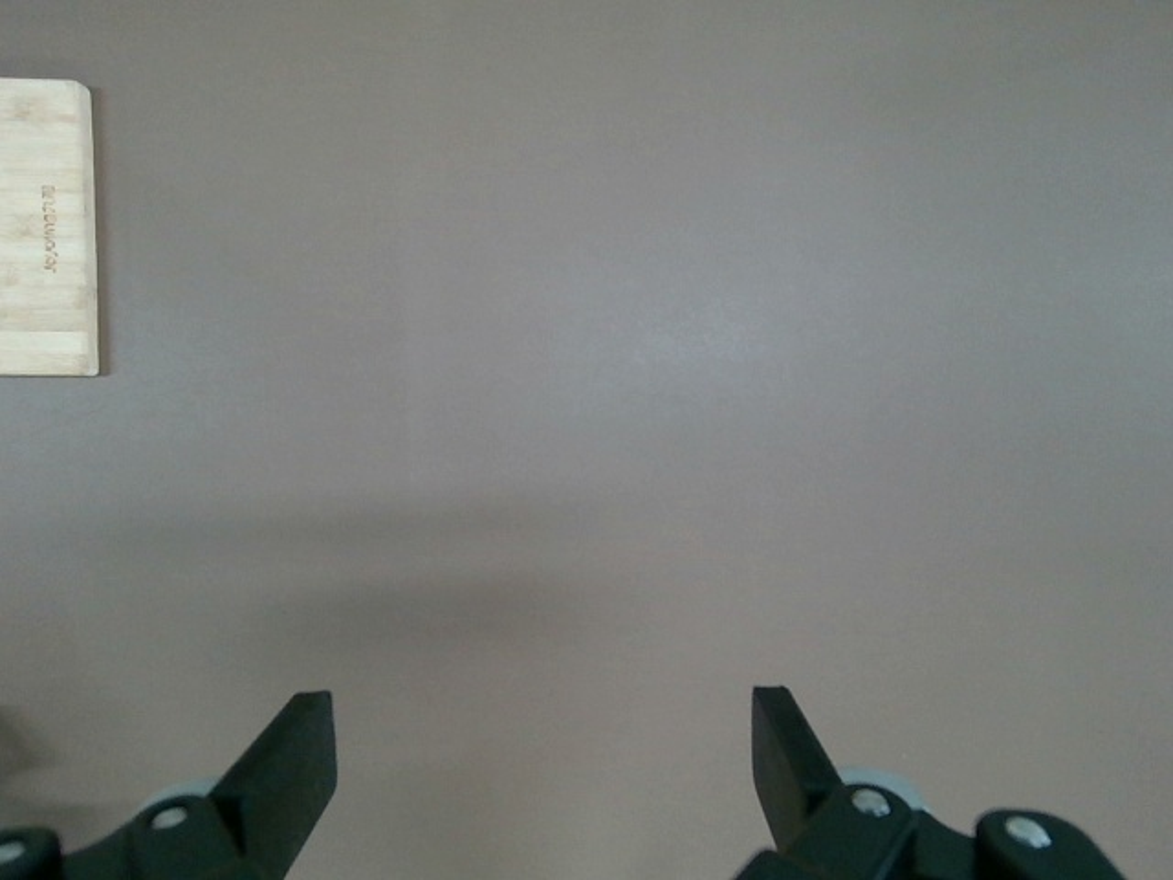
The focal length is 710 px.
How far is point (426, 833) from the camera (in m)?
0.615
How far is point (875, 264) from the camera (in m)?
0.600
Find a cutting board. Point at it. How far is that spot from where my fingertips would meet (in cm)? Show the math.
Where the fingertips would meet: pixel (544, 701), depth: about 16.4 cm
Cutting board: pixel (46, 132), depth: about 57.1 cm
Ahead = object depth - fingertip depth = 57.1 - 16.4 = 40.7 cm
Right of the fingertips: about -43.1 cm
Down from the fingertips: about -31.2 cm
Distance = sqrt(ahead^2 + right^2 + down^2) = sqrt(40.7^2 + (-43.1)^2 + (-31.2)^2) = 67.0 cm
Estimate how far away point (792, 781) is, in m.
0.118
